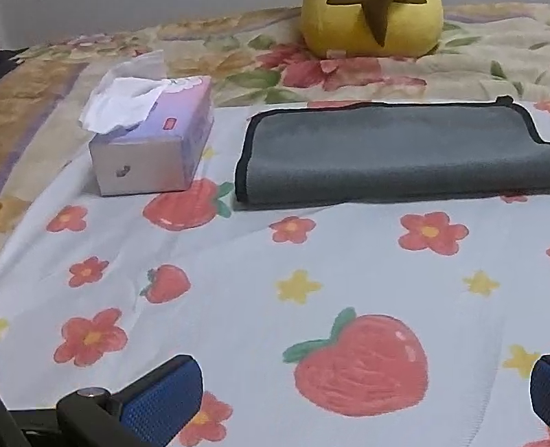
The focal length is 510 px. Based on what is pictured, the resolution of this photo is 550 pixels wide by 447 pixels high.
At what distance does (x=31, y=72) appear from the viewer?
0.834m

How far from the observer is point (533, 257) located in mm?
350

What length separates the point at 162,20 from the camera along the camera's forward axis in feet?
5.811

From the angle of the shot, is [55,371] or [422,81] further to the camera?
[422,81]

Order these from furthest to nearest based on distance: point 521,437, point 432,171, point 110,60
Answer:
point 110,60 → point 432,171 → point 521,437

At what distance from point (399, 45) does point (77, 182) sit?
53.4 centimetres

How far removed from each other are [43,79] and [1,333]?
1.991 ft

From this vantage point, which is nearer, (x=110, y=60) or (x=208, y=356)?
(x=208, y=356)

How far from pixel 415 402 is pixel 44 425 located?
221mm

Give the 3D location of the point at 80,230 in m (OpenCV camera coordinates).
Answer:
(-0.175, 0.005, 0.436)

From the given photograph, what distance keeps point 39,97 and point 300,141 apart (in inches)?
19.25

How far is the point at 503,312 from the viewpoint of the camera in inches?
12.24

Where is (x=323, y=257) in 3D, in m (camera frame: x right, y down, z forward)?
(0.035, 0.025, 0.377)

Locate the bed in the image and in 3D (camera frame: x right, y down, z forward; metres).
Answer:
[366,289], at (0.062, 0.045, 0.344)

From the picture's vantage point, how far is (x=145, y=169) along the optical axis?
462mm

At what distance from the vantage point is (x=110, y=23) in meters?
1.773

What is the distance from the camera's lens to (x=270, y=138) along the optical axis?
0.518 m

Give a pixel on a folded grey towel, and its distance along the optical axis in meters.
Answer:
(400, 155), 0.456 meters

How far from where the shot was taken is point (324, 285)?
1.155ft
